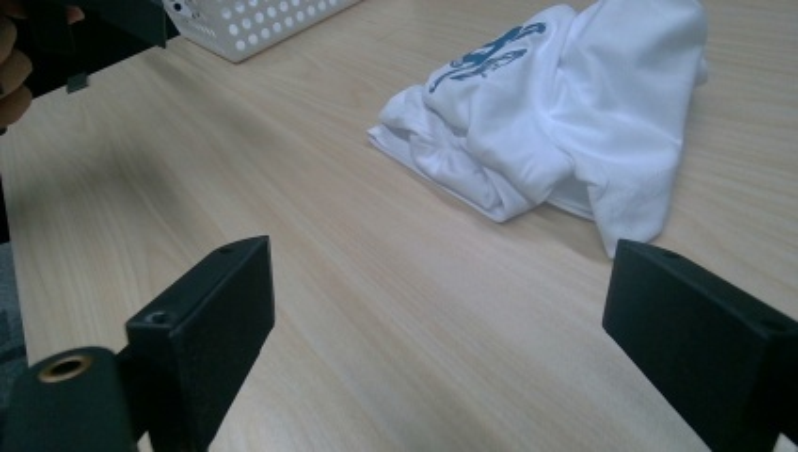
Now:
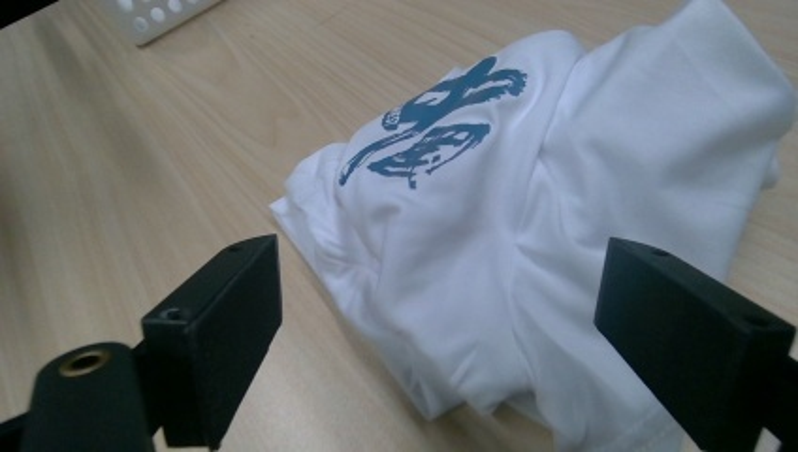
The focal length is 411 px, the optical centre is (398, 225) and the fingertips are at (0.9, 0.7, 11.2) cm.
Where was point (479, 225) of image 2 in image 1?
[525, 105]
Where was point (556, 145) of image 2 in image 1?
[569, 55]
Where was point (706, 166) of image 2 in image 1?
[661, 57]
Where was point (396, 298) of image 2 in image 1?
[481, 132]
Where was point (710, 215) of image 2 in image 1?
[667, 85]
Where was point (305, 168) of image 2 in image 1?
[395, 101]
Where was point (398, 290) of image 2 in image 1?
[483, 128]
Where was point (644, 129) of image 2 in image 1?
[621, 35]
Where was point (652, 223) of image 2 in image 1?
[633, 92]
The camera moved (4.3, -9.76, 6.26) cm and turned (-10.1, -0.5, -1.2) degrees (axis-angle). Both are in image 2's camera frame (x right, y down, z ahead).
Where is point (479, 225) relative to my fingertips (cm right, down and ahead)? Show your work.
Same point in image 1: (525, 105)
Lens distortion: small
With the camera's turn undone = (525, 105) rotated by (10.1, 0.5, 1.2) degrees = (542, 24)
Shift in y = 24 - 225 = -201 px
Pixels from centre = 24 - 225 = -201 px
Depth = (focal length * move down - pixels from centre * move ahead) / shift = (411 * (-9.76) - (-201) * 6.26) / (-201) = (-4011.36 - (-1258.26)) / (-201) = -2753.1 / (-201) = 13.7 cm
Right of the camera = (x - centre x) * depth / focal length = (479 - 398) * 13.7 / 411 = 2.7 cm
Down from the camera = (y - centre y) * depth / focal length = (225 - 225) * 13.7 / 411 = 0.0 cm
Offset = (right, down, depth) - fingertips = (2.7, 0.0, 13.7) - (0.9, 0.7, 11.2) = (1.8, -0.7, 2.5) cm
Between the fingers? no
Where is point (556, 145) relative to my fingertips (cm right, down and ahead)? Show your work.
Same point in image 1: (569, 55)
Lens distortion: small
With the camera's turn undone = (569, 55) rotated by (10.1, 0.5, 1.2) degrees = (595, -34)
Shift in y = -34 - 145 = -179 px
Pixels from centre = -34 - 225 = -259 px
Depth = (focal length * move down - pixels from centre * move ahead) / shift = (411 * (-9.76) - (-259) * 6.26) / (-179) = (-4011.36 - (-1621.34)) / (-179) = -2390.02 / (-179) = 13.4 cm
Right of the camera = (x - centre x) * depth / focal length = (556 - 398) * 13.4 / 411 = 5.2 cm
Down from the camera = (y - centre y) * depth / focal length = (145 - 225) * 13.4 / 411 = -2.6 cm
Offset = (right, down, depth) - fingertips = (5.2, -2.6, 13.4) - (0.9, 0.7, 11.2) = (4.3, -3.3, 2.2) cm
Between the fingers? no
